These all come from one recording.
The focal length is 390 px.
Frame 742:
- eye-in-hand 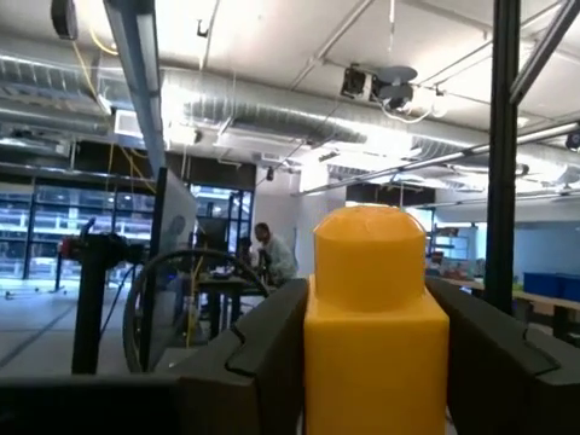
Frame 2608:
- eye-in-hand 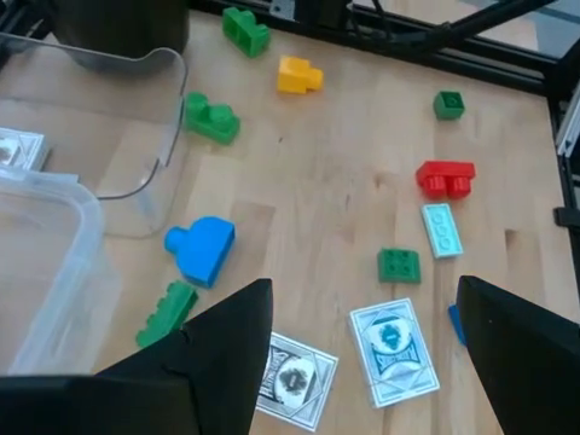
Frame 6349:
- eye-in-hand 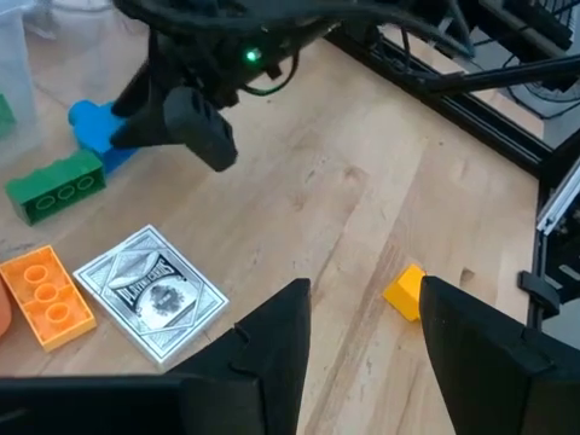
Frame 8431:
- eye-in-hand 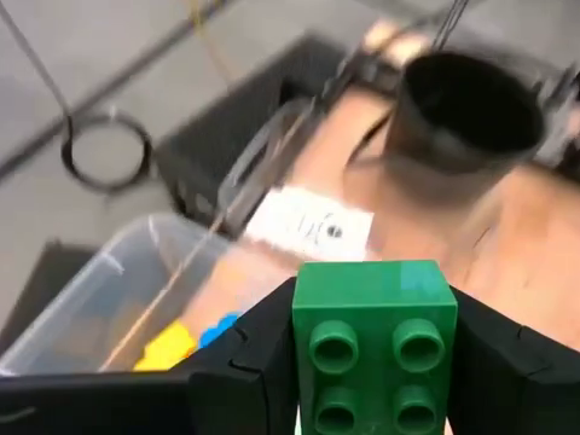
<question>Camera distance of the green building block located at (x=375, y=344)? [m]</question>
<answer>Around 0.08 metres</answer>
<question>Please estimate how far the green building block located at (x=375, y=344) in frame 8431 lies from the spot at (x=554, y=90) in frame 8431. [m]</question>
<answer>Around 0.69 metres</answer>
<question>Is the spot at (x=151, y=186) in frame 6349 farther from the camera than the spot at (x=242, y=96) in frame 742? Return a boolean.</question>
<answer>False</answer>
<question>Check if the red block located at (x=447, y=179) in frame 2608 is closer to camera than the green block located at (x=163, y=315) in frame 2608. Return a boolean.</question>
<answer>False</answer>
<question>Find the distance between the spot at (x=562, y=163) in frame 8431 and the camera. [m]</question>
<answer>Around 0.52 metres</answer>
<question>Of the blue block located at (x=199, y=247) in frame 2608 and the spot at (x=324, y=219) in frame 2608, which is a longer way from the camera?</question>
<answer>The spot at (x=324, y=219) in frame 2608</answer>
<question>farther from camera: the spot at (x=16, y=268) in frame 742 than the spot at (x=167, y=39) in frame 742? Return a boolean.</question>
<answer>True</answer>
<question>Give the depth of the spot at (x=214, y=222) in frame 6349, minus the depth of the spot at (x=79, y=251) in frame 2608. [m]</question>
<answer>0.11 metres</answer>
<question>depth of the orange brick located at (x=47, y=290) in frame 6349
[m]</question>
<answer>Around 0.27 metres</answer>
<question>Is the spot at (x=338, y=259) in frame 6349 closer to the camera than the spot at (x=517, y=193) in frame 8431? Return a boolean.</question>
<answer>True</answer>
